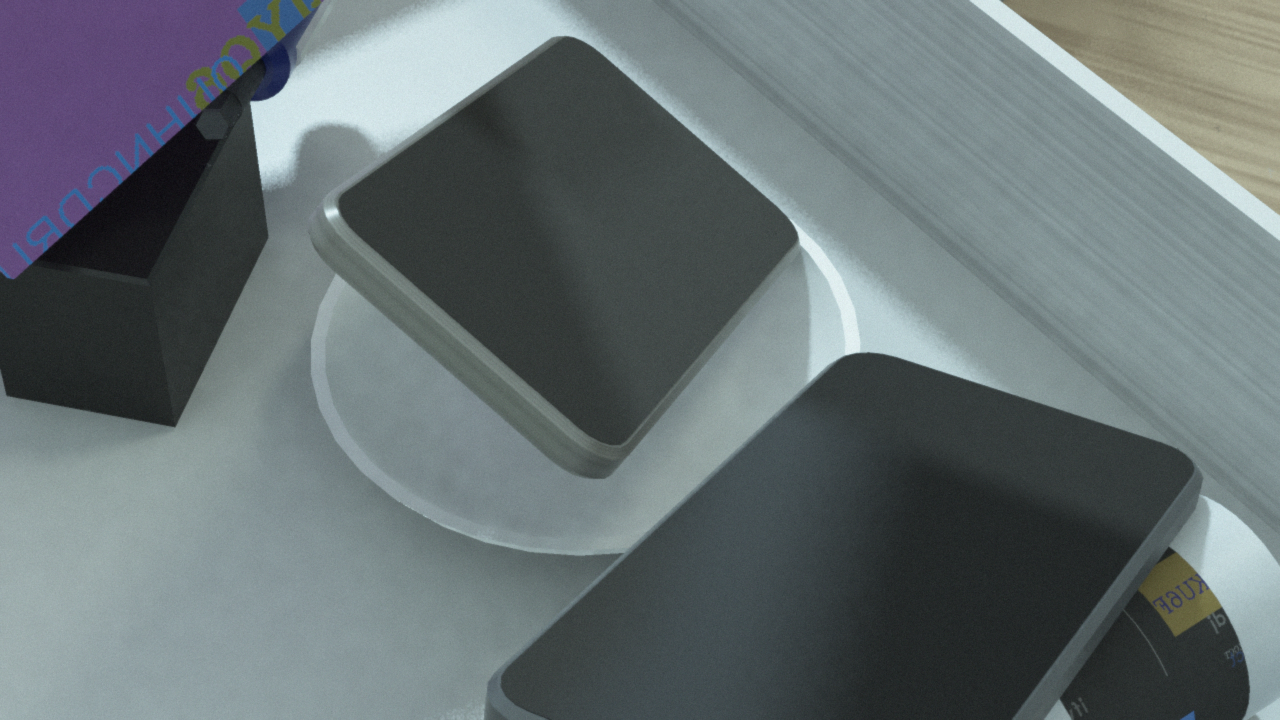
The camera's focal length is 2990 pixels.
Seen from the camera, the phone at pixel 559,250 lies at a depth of 557 mm.
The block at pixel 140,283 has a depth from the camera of 603 mm.
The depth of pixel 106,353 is 622 mm.
